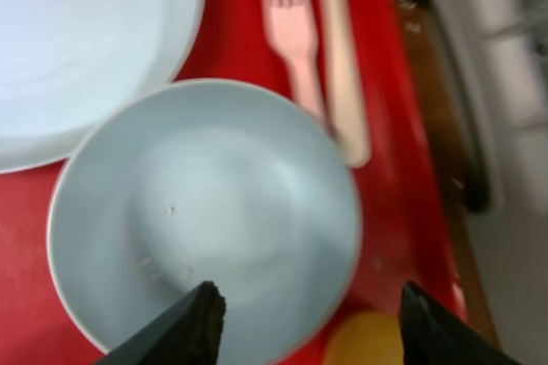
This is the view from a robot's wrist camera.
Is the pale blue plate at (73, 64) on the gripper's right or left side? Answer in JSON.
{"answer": "left"}
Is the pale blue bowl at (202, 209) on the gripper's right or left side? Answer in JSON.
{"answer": "left"}
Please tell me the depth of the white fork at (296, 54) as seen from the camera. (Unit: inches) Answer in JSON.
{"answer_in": 7.4}
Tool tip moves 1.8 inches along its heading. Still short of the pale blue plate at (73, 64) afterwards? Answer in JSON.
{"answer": true}
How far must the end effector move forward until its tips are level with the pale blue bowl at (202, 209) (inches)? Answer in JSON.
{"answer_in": 3.1}
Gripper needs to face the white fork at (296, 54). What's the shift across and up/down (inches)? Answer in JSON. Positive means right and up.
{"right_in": -0.3, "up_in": 2.1}
